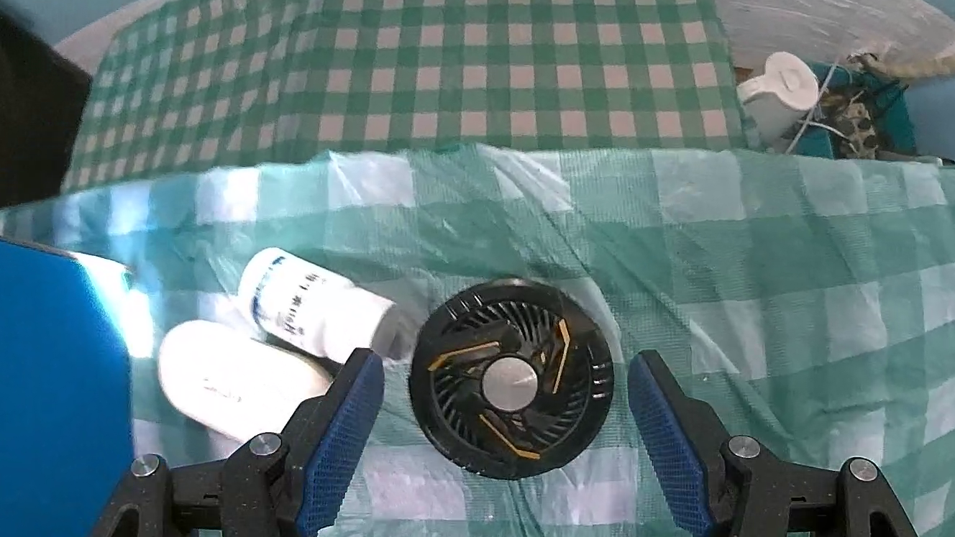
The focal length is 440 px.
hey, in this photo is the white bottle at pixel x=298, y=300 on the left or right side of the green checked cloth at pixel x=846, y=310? left
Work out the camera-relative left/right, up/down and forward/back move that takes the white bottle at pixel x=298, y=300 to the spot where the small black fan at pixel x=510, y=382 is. right 64 millimetres, down 20 millimetres and back 8 millimetres
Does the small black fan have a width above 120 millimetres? no
